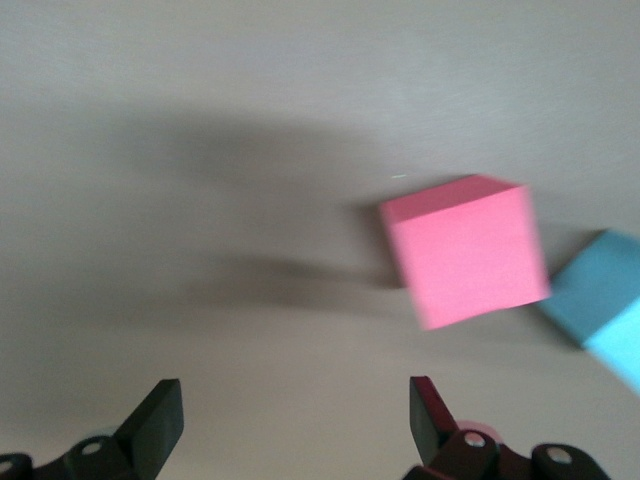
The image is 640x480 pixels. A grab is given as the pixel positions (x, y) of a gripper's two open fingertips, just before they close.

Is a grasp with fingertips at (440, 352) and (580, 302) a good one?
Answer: No

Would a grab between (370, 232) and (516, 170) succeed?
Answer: Yes

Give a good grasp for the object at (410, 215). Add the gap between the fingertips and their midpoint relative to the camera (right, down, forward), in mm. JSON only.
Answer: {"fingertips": [[374, 265], [536, 222]], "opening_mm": 89, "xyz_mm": [72, 2, 211]}

